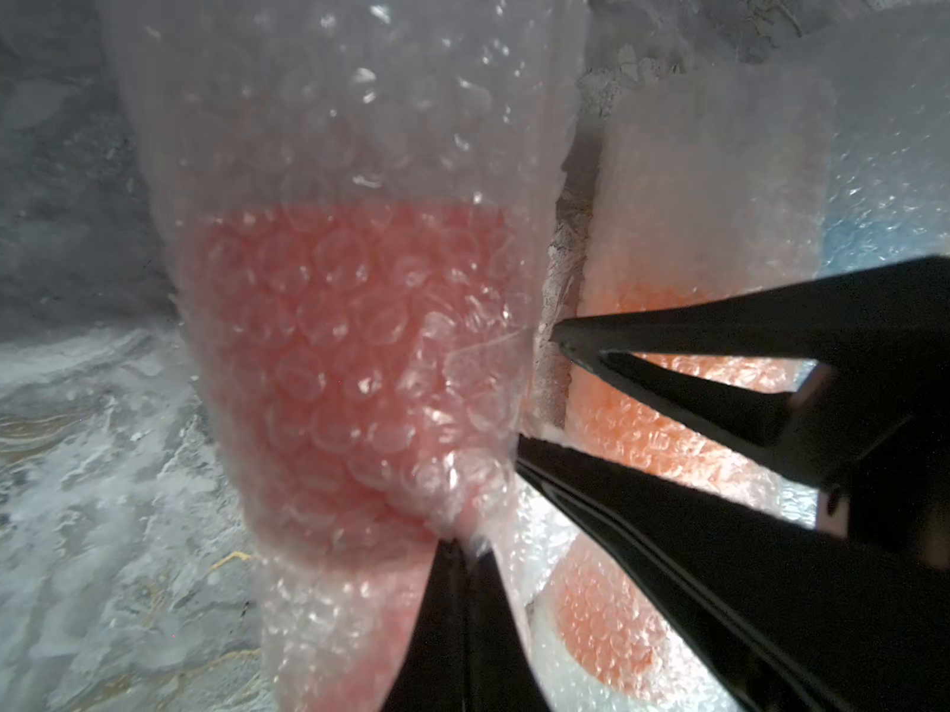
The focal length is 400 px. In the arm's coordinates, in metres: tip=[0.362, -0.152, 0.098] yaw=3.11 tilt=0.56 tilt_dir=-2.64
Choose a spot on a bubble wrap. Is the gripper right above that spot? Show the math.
Bubble wrap: at (936, 72)
Spot straight below the gripper: (375, 430)
Gap right in the image ≈ 0.236 m
Gap up in the image ≈ 0.142 m
Image right, in the arm's axes = (cos(yaw), sin(yaw)) = (cos(3.11), sin(3.11)) = (-1.000, 0.032)
Image up, in the arm's axes = (-sin(yaw), cos(yaw)) = (-0.032, -1.000)
Move = gap right × image right + gap up × image up = 0.236 × (-1.000, 0.032) + 0.142 × (-0.032, -1.000) = (-0.241, -0.134) m
Goal = tip + move = (0.362, -0.152) + (-0.241, -0.134) = (0.121, -0.286) m
Distance to move = √((-0.241)² + (-0.134)²) = 0.276 m
Lined up (within 0.02 m)? 0.276 ≥ 0.02, so no
